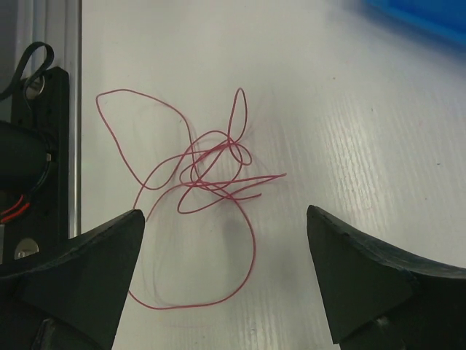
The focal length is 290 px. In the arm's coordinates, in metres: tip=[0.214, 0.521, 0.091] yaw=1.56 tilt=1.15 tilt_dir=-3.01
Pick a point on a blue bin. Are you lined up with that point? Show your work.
Blue bin: at (442, 17)
Going straight down, the gripper lands at: (254, 224)
Error right in the image ~ 0.123 m
Error up in the image ~ 0.108 m
Image right, in the arm's axes = (cos(yaw), sin(yaw)) = (cos(1.56), sin(1.56)) = (0.011, 1.000)
Image up, in the arm's axes = (-sin(yaw), cos(yaw)) = (-1.000, 0.011)
Move = error right * image right + error up * image up = 0.123 * (0.011, 1.000) + 0.108 * (-1.000, 0.011) = (-0.107, 0.124) m
Goal = tip + move = (0.214, 0.521) + (-0.107, 0.124) = (0.107, 0.645) m
Length of the move = sqrt((-0.107)**2 + 0.124**2) = 0.164 m
Lined up (within 0.02 m)? 0.164 >= 0.02, so no
